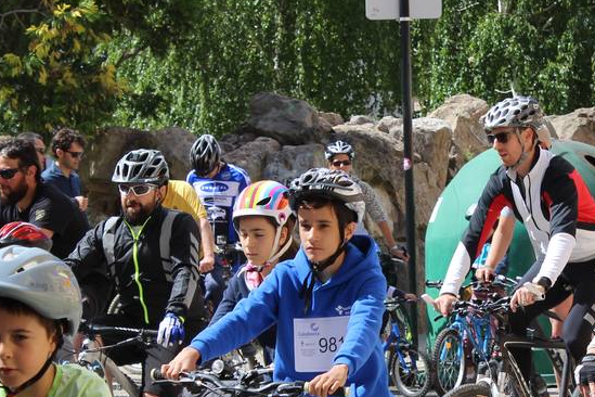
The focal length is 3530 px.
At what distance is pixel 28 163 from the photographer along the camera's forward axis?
2051 cm

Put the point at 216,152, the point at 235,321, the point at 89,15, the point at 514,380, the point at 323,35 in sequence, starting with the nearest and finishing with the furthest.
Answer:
the point at 235,321 < the point at 514,380 < the point at 216,152 < the point at 89,15 < the point at 323,35

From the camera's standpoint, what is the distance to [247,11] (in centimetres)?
5943

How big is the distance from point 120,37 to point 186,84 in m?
12.1

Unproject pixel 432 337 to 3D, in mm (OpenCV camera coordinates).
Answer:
(1183, 1216, 30818)

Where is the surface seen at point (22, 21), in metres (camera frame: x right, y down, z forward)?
(-3.38, -2.18, 43.61)

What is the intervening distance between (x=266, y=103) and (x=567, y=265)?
948 inches

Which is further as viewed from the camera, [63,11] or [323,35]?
[323,35]

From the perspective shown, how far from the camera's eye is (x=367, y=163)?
138 feet

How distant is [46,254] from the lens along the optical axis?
828 centimetres

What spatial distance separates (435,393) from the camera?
30477 millimetres

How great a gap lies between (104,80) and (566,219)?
2429 centimetres

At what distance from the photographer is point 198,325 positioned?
20.7m

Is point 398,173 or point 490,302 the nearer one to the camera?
point 490,302

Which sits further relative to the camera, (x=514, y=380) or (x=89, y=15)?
(x=89, y=15)

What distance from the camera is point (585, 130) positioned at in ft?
164

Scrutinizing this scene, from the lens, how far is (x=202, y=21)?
48.6 metres

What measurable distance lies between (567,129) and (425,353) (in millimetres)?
18645

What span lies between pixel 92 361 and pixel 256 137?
24508 mm

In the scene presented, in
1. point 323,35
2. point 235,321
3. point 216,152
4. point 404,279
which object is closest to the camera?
point 235,321

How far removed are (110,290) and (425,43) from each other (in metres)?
47.2

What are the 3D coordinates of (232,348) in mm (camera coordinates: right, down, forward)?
(-237, 546, 12851)

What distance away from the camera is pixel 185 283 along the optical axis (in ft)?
59.9
